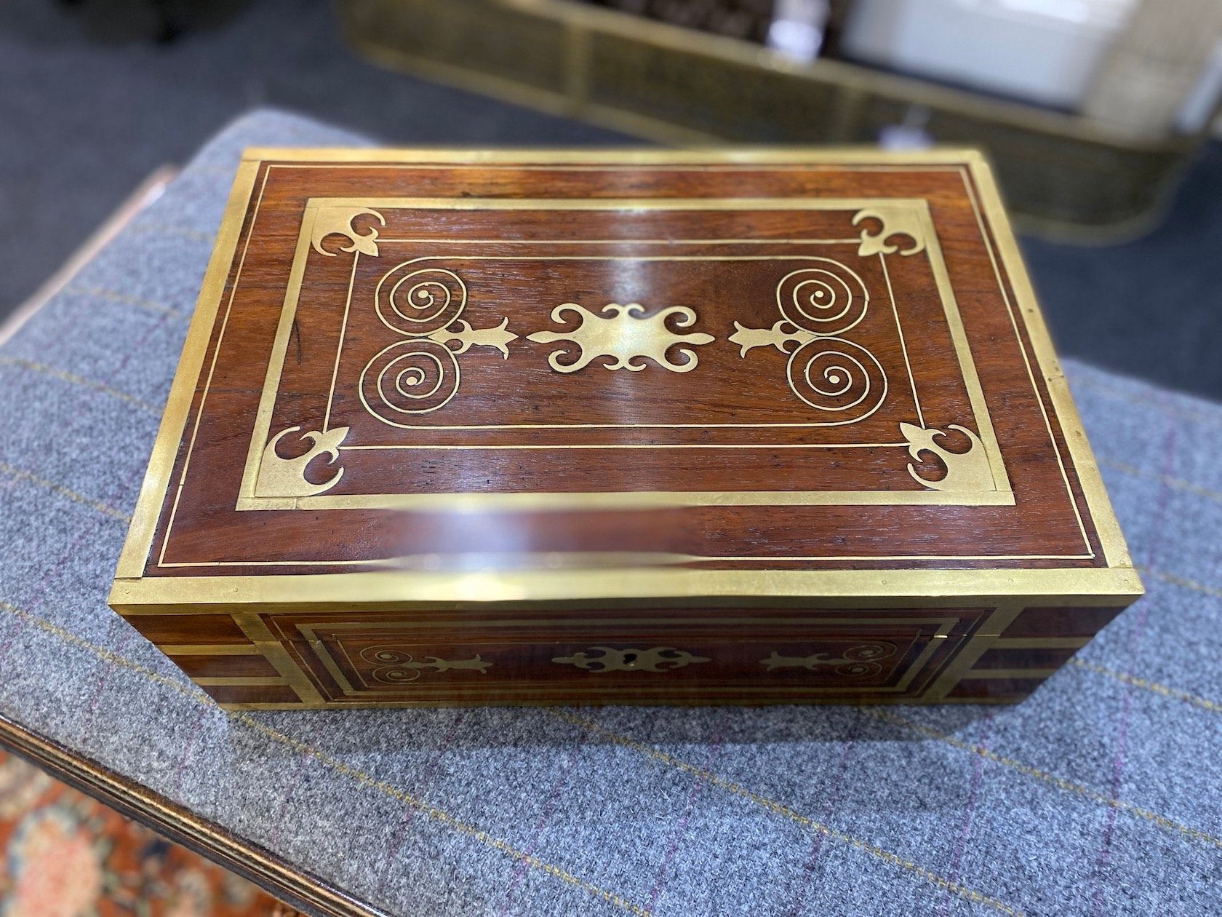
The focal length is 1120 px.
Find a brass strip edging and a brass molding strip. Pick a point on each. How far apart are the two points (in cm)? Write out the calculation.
Brass strip edging: at (185, 378), depth ≈ 47.6 cm
Brass molding strip: at (622, 589), depth ≈ 43.4 cm
Gap in the image plane ≈ 20.5 cm
Depth gap = 47.6 - 43.4 = 4.2 cm
Straight-line distance = sqrt(gap in the image plane^2 + depth gap^2) = sqrt(20.5^2 + 4.2^2) = 20.9 cm
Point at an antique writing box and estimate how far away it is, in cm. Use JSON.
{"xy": [616, 437], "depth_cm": 47.2}
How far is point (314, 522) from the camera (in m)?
0.45
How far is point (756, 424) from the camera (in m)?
0.48
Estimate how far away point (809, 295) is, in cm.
51.7
